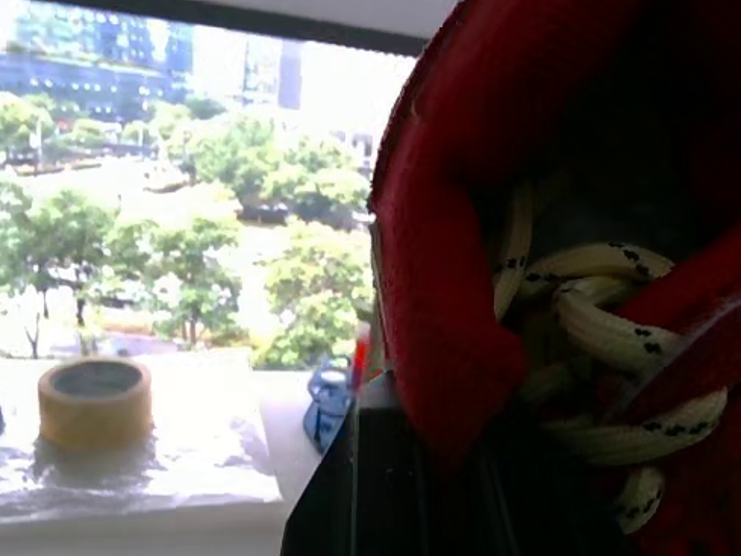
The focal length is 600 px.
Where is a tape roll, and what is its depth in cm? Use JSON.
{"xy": [94, 402], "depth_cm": 52.6}
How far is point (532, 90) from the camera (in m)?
0.06
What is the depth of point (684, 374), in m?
0.07
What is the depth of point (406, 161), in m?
0.07
